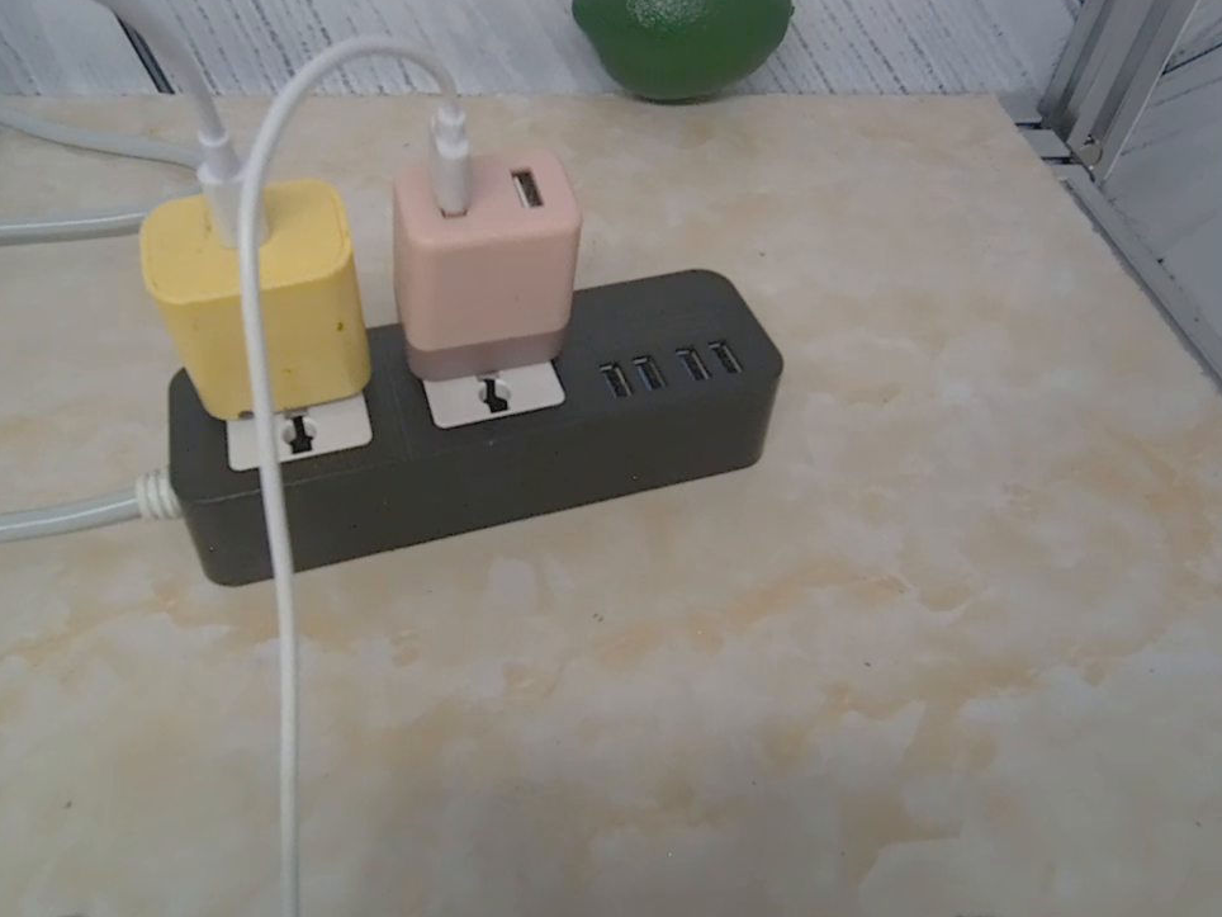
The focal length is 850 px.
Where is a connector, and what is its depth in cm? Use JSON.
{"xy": [488, 265], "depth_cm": 17.1}
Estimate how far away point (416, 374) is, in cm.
19.8
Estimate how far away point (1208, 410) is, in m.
0.261
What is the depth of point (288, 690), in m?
0.179
